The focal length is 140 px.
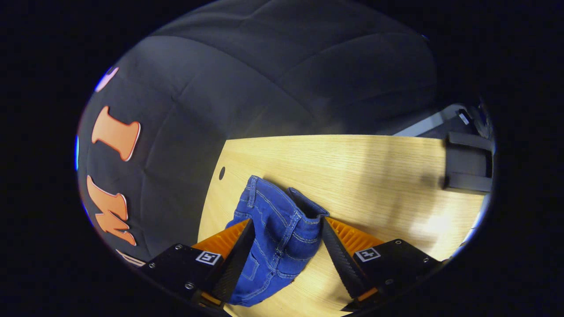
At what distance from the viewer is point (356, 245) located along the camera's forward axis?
0.258ft

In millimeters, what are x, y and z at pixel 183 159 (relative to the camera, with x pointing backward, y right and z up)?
(-467, -399, 13)

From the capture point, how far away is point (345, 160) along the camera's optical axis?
185 millimetres

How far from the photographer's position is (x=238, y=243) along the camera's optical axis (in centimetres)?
9.3

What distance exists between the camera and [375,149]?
0.156m

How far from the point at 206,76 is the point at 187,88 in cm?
9.7

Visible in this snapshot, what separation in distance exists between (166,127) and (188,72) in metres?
0.274

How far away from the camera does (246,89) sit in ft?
1.643

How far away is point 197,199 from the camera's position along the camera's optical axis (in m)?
0.517

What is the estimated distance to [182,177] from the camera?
18.40 inches

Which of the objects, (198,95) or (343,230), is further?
(198,95)

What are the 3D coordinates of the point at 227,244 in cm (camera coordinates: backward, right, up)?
(-8.9, -4.4, -7.5)

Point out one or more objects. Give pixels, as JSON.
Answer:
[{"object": "waist", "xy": [282, 215]}]

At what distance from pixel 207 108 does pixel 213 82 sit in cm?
12.8

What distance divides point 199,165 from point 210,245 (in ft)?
1.738

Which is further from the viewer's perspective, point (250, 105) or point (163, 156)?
point (250, 105)

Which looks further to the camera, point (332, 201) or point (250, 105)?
point (250, 105)

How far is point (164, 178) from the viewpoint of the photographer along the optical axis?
1.333 ft
